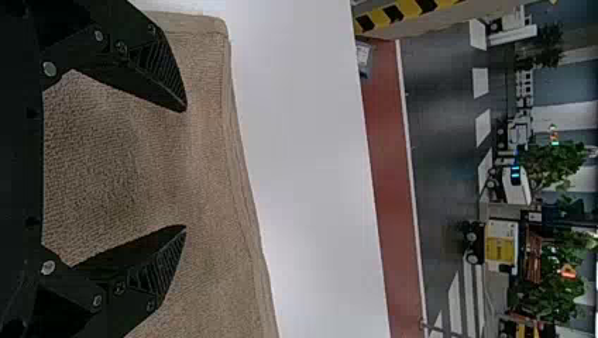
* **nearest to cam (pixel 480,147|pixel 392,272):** pixel 392,272
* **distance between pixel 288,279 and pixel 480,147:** 689 centimetres
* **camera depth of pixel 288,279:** 33 centimetres
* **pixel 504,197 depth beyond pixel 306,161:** 584 centimetres
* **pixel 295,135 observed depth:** 34 centimetres
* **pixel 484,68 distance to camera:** 661 centimetres
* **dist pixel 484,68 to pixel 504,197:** 283 centimetres
